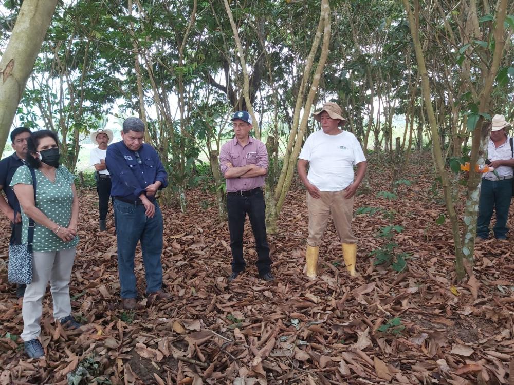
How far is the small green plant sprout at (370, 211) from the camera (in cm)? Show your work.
Endpoints: (357, 209), (381, 211)
Real span ≈ 27.0 cm
Span in the image = √((381 - 357)² + (211 - 209)²) = 24 px
Focal length ≈ 340 px
Distance from the camera = focal length · real span / span in the image = 340 · 27.0 / 24 = 382.5 cm
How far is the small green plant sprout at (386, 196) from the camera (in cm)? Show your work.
Endpoints: (376, 194), (397, 196)
Real span ≈ 22.7 cm
Span in the image = √((397 - 376)² + (196 - 194)²) = 21 px
Distance from the camera = focal length · real span / span in the image = 340 · 22.7 / 21 = 367.5 cm
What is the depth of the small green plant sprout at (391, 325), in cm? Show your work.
Endpoints: (378, 331), (401, 319)
Real span ≈ 22.2 cm
Span in the image = √((401 - 378)² + (331 - 319)²) = 26 px
Distance from the camera = focal length · real span / span in the image = 340 · 22.2 / 26 = 290.3 cm
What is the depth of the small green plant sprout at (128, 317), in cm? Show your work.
Endpoints: (120, 315), (136, 315)
Real span ≈ 14.5 cm
Span in the image = 136 - 120 = 16 px
Distance from the camera = focal length · real span / span in the image = 340 · 14.5 / 16 = 308.1 cm
